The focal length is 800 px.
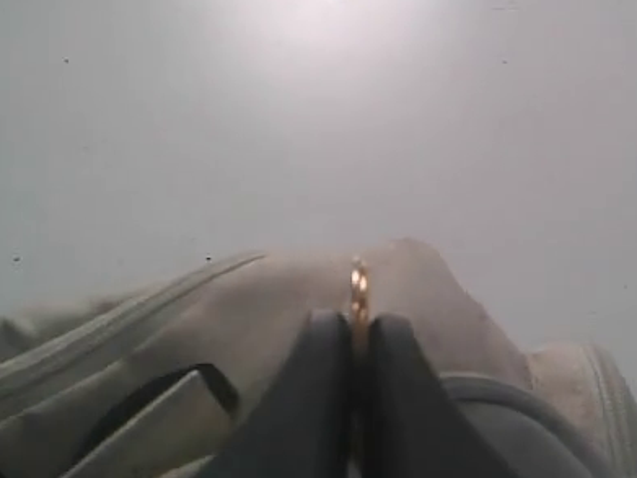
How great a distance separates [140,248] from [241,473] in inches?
14.92

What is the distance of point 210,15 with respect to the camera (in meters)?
0.569

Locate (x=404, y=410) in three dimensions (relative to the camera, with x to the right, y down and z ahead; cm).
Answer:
(1.0, 1.9, 9.0)

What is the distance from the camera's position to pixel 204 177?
472mm

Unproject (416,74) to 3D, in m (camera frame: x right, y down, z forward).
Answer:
(0.062, -0.104, 0.497)

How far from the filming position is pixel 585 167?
0.430 metres

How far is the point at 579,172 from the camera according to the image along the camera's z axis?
428 millimetres

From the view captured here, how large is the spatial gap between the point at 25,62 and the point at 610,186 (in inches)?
15.82

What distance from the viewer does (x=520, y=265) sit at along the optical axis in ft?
1.309

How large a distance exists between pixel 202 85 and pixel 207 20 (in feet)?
0.231

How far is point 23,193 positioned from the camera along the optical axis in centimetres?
48.7

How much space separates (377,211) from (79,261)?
164 millimetres

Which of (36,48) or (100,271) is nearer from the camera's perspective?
(100,271)

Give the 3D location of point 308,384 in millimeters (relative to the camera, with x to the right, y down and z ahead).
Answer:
(-1, 17, 95)

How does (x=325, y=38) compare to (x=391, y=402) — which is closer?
(x=391, y=402)

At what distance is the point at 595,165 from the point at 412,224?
105mm

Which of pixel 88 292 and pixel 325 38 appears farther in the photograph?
pixel 325 38

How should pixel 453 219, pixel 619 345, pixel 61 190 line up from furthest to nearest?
pixel 61 190
pixel 453 219
pixel 619 345

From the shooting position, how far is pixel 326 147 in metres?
0.470

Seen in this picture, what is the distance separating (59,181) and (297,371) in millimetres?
423

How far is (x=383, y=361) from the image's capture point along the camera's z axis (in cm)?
10.2

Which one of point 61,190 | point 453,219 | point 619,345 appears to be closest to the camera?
point 619,345

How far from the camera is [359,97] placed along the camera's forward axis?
0.493 m
